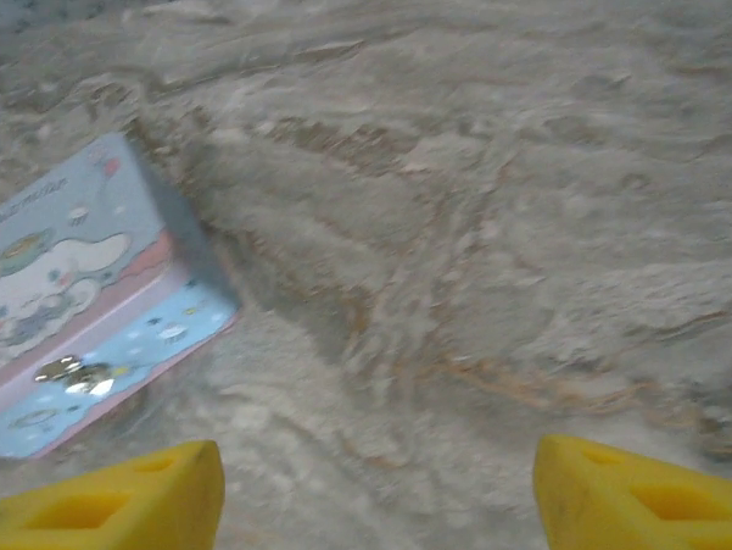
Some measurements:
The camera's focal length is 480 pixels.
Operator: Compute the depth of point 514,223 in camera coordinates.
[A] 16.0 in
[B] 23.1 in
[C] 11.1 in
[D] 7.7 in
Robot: C
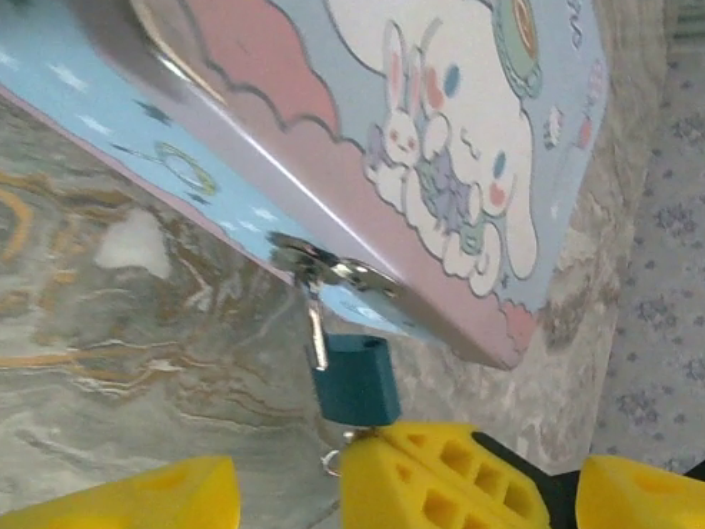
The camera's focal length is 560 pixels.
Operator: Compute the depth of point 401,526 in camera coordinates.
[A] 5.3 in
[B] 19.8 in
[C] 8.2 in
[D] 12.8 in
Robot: A
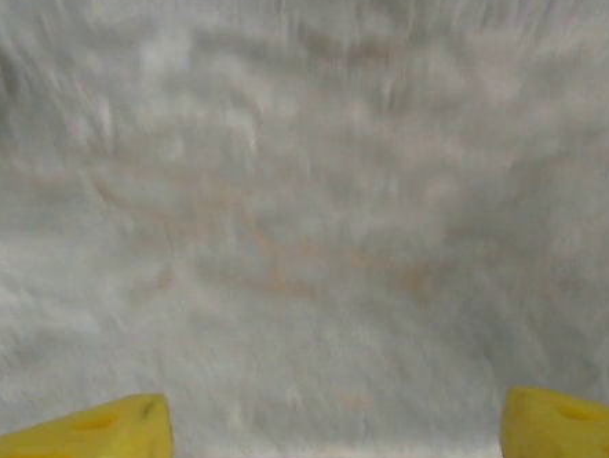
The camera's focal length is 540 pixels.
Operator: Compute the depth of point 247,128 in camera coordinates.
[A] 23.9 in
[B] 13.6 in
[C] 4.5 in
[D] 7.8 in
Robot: D
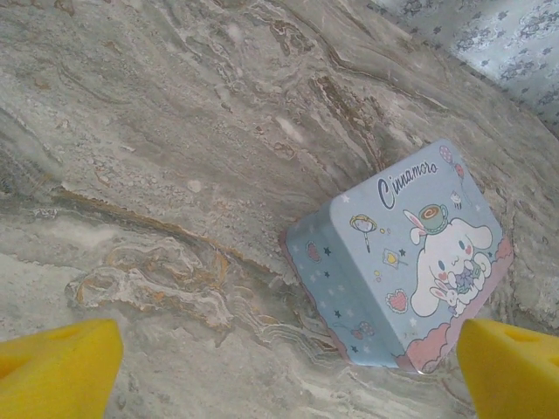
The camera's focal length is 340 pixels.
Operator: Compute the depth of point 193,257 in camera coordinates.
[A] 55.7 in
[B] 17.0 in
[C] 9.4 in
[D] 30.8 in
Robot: C
